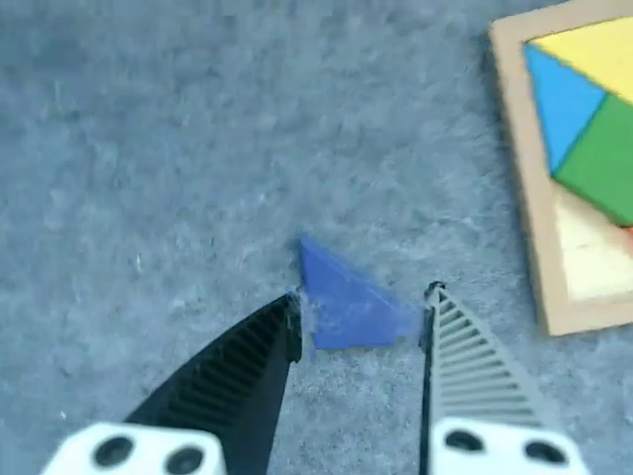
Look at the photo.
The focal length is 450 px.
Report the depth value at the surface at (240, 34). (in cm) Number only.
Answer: 17.1
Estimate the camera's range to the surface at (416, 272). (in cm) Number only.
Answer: 17.8
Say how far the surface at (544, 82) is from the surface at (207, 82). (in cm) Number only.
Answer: 12.4
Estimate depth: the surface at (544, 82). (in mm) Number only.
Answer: 160
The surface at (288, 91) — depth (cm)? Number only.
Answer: 17.3
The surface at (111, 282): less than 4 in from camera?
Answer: no
